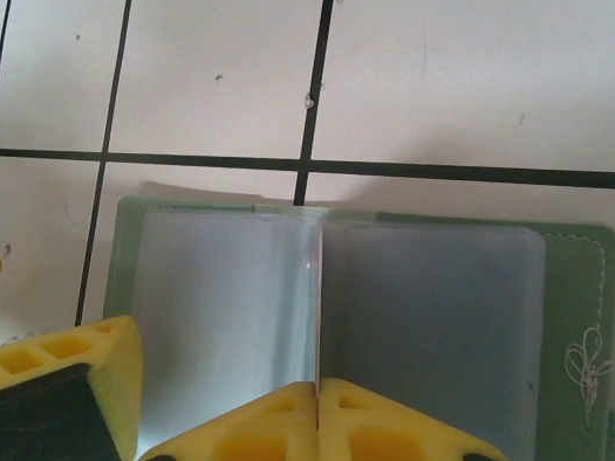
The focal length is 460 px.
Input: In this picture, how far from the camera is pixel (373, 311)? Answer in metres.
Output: 0.127
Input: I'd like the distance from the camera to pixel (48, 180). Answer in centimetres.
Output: 21.5
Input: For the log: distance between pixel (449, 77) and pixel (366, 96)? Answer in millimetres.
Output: 25
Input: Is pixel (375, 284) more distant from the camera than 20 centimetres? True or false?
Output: false
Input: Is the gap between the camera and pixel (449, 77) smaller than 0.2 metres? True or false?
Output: true
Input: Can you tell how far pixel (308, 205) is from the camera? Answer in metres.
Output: 0.147
